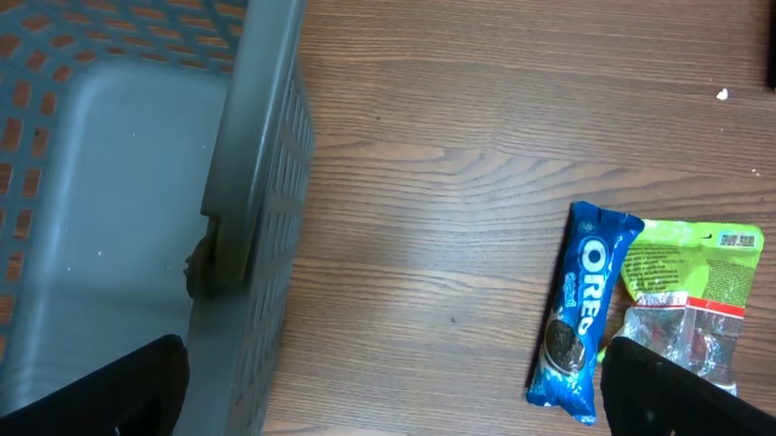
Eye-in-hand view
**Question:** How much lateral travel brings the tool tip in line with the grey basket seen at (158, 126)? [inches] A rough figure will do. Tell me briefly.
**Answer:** 9 inches left, more or less.

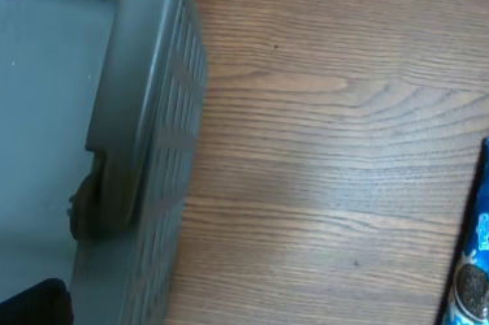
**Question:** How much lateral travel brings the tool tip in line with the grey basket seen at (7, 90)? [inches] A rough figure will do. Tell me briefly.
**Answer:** 10 inches left, more or less.

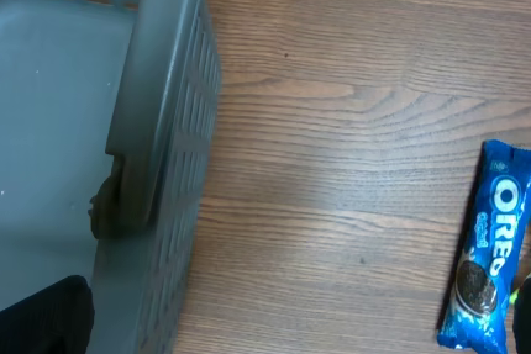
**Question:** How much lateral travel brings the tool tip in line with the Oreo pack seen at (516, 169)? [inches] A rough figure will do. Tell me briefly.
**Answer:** 8 inches right, more or less.

